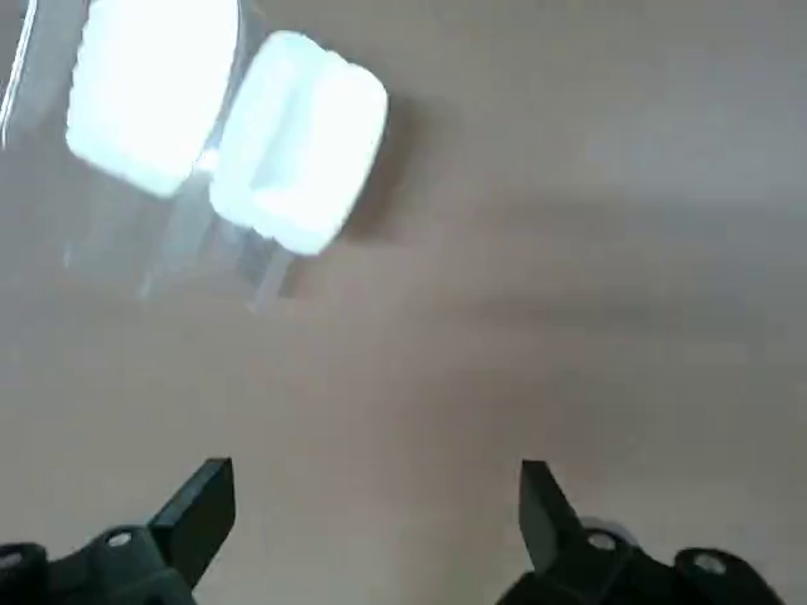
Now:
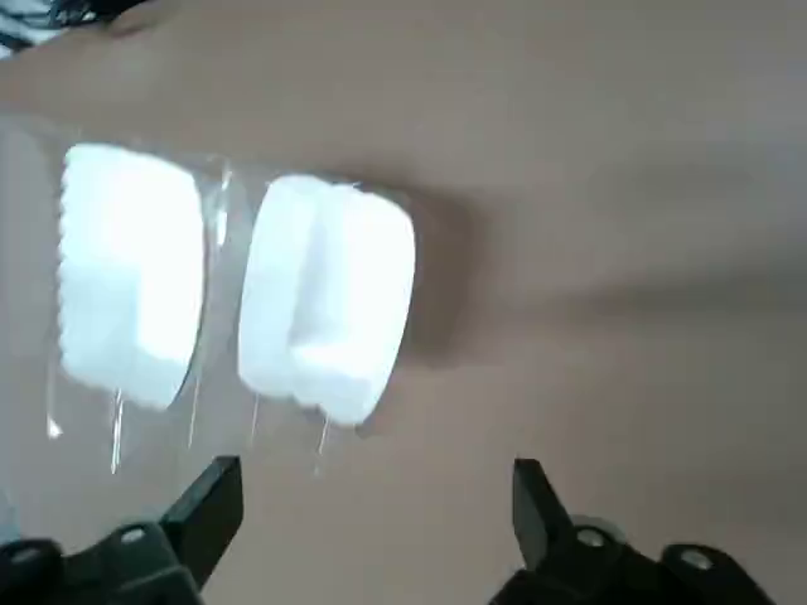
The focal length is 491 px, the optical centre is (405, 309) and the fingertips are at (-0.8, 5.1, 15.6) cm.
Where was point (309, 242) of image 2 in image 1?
[289, 98]
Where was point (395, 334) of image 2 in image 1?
[349, 194]
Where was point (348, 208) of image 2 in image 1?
[332, 75]
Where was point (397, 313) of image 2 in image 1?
[356, 173]
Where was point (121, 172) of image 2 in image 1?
out of view
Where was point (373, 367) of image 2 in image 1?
[323, 219]
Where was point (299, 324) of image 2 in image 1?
[263, 169]
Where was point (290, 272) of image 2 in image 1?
[269, 119]
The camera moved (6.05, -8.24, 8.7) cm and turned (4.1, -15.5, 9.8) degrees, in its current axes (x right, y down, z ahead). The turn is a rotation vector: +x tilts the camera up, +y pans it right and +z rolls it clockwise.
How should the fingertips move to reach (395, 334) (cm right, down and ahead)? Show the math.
Same point in image 1: (349, 194)
Lens distortion: small
With the camera's turn undone = (349, 194) rotated by (-4.1, 15.5, -9.8) degrees = (466, 230)
Parallax in y = 230 − 334 = -104 px
Pixels from centre = 230 − 309 = -79 px
Depth = (focal length × move down − pixels from centre × move ahead) / parallax = (491 × (-8.24) − (-79) × 8.7) / (-104) = (-4045.84 − (-687.3)) / (-104) = -3358.54 / (-104) = 32.3 cm
Right of the camera = (x − centre x) × depth / focal length = (395 − 405) × 32.3 / 491 = -0.7 cm
Down from the camera = (y − centre y) × depth / focal length = (334 − 309) × 32.3 / 491 = 1.6 cm
From the fingertips = (right, down, depth) − fingertips = (-0.7, 1.6, 32.3) − (-0.8, 5.1, 15.6) = (0.1, -3.5, 16.7) cm
Between the fingers? no
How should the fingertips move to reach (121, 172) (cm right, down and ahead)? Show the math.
Same point in image 1: out of view, so can't triangulate
Depth by eye ≈ 26.2 cm
Right of the camera ≈ -15.3 cm
Down from the camera ≈ -7.4 cm
From the fingertips = (right, down, depth) − fingertips = (-15.3, -7.4, 26.2) − (-0.8, 5.1, 15.6) = (-14.5, -12.5, 10.6) cm
Between the fingers? no
